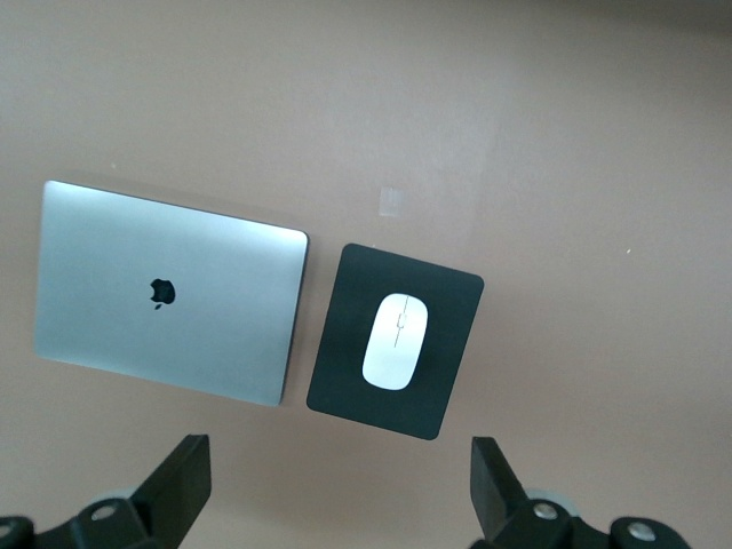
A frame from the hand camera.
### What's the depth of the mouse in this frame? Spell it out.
five hundred five millimetres

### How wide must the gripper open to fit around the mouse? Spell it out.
fifty-eight millimetres

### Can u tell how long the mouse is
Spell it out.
one hundred fourteen millimetres

